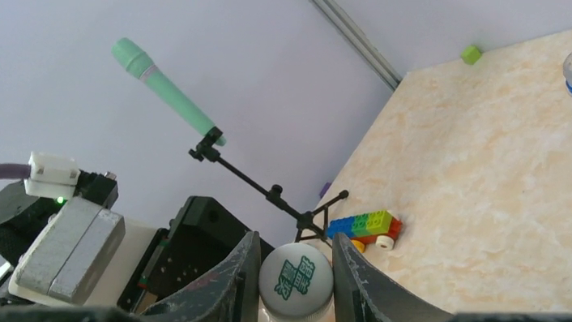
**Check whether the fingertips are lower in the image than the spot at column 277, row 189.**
Yes.

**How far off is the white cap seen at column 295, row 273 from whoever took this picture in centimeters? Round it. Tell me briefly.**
Maybe 11 centimetres.

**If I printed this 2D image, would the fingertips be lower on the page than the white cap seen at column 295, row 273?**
No.

